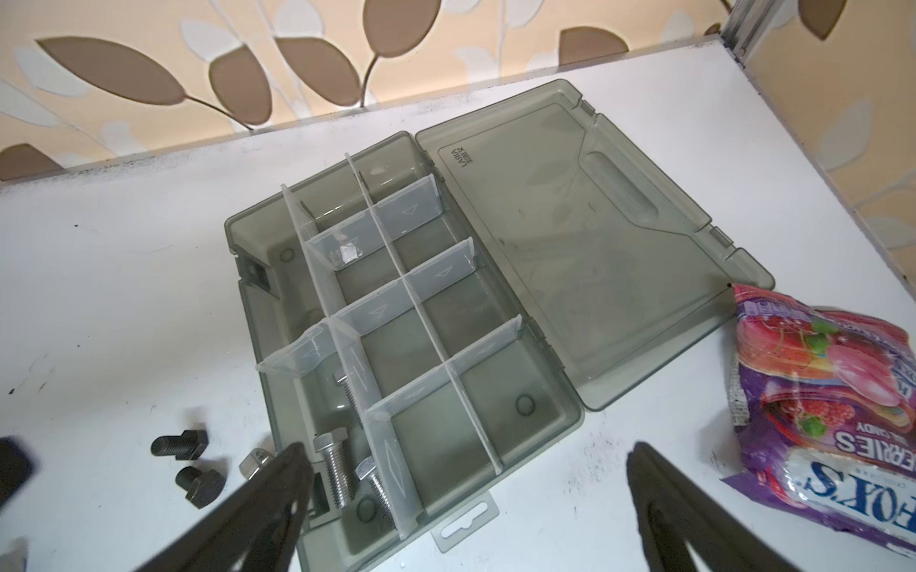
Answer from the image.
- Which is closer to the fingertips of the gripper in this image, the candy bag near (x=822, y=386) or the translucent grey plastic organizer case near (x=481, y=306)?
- The translucent grey plastic organizer case.
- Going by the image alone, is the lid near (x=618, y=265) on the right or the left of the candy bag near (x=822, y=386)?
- Left.
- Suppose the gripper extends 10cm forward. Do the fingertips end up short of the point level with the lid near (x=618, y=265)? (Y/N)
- Y.
